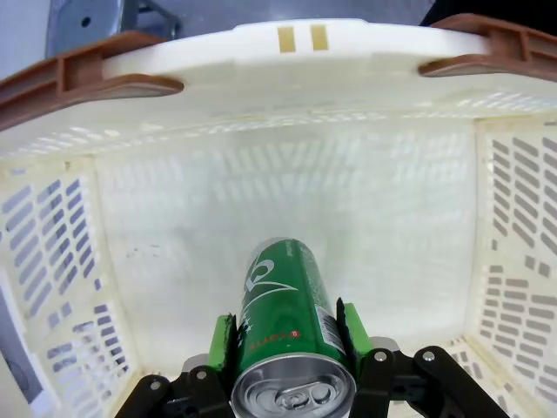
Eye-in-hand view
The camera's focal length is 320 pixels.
1. What's the range from the camera to the green can at (287, 295) in millimeters? Just the number.
137
2. Which sits further from the lens, the point at (475, 391) or the point at (489, 188)?
point at (489, 188)
3. Depth of the point at (459, 253) from the viewer in millimeters? Just the number.
274
